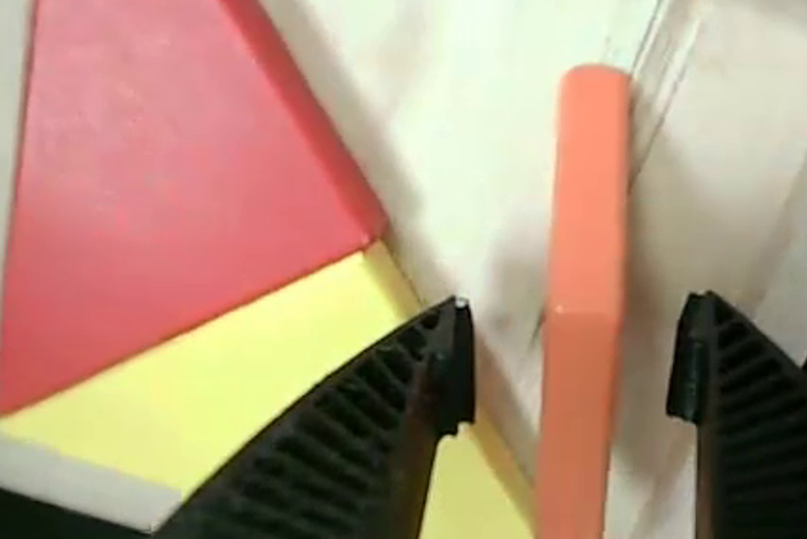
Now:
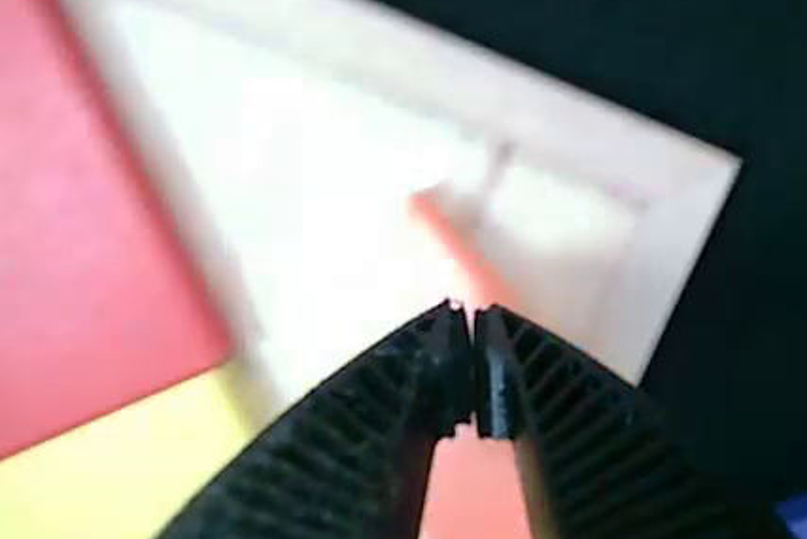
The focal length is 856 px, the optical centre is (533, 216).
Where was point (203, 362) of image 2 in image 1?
[346, 243]
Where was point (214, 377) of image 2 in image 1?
[361, 260]
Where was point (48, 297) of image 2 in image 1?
[167, 175]
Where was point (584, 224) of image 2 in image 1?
[789, 62]
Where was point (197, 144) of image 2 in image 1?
out of view
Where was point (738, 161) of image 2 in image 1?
out of view
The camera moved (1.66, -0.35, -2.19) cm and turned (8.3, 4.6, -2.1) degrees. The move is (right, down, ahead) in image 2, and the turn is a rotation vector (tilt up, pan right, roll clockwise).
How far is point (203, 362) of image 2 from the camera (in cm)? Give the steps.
Match in image 1: (346, 243)
Lens distortion: small
Without the rotation = (346, 243) rotated by (-8.3, -4.6, 2.1) degrees = (266, 362)
Shift in x = 266 - 203 = 63 px
Pixels from centre = 266 - 533 = -267 px
Depth = (focal length * move right - pixels from centre * move ahead) / shift = (856 * 1.66 - (-267) * (-2.19)) / 63 = (1420.96 - 584.73) / 63 = 836.23 / 63 = 13.3 cm
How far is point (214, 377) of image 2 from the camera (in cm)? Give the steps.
Match in image 1: (361, 260)
Lens distortion: small
Without the rotation = (361, 260) rotated by (-8.3, -4.6, 2.1) degrees = (280, 380)
Shift in x = 280 - 214 = 66 px
Pixels from centre = 280 - 533 = -253 px
Depth = (focal length * move right - pixels from centre * move ahead) / shift = (856 * 1.66 - (-253) * (-2.19)) / 66 = (1420.96 - 554.07) / 66 = 866.89 / 66 = 13.1 cm
